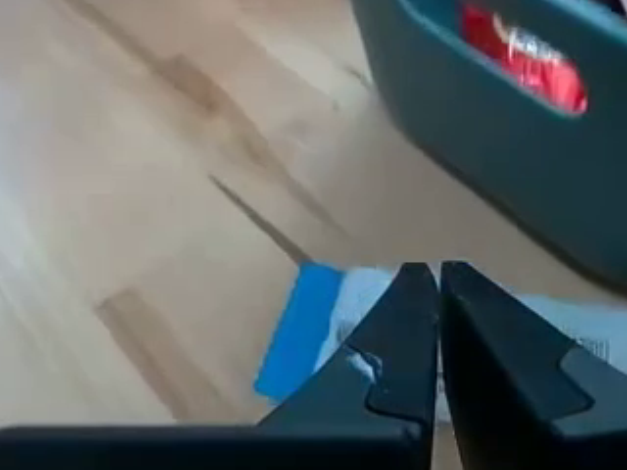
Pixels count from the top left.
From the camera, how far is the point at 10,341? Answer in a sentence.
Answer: The point at 10,341 lies at roughly 163 mm from the camera.
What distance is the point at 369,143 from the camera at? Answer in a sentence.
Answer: Measured from the camera, the point at 369,143 is 182 mm away.
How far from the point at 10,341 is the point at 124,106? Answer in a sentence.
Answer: The straight-line distance between the point at 124,106 and the point at 10,341 is 78 mm.
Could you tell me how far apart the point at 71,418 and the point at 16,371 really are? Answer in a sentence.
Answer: The segment joining the point at 71,418 and the point at 16,371 has a length of 19 mm.
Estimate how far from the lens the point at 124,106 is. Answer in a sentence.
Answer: From the look of it, the point at 124,106 is 203 mm from the camera.
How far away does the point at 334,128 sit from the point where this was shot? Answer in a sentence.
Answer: From the lens, the point at 334,128 is about 187 mm away.
